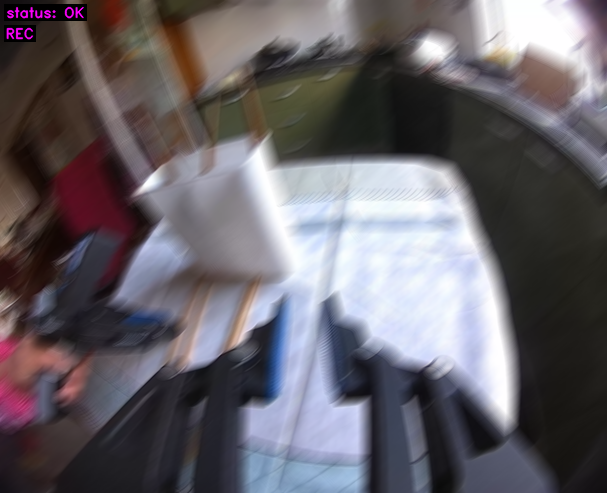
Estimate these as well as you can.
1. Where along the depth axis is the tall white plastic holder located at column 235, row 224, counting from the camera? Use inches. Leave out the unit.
8.4
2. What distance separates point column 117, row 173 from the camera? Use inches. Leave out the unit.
38.4
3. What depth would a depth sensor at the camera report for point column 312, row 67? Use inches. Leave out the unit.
48.3
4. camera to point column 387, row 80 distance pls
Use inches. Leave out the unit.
42.3
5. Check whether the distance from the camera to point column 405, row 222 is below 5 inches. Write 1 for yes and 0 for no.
0
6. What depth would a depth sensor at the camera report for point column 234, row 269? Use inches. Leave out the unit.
11.1
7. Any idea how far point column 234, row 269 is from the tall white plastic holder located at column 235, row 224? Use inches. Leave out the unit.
3.4
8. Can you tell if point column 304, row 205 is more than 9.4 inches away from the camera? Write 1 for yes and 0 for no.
1
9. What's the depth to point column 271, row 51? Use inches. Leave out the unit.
47.3
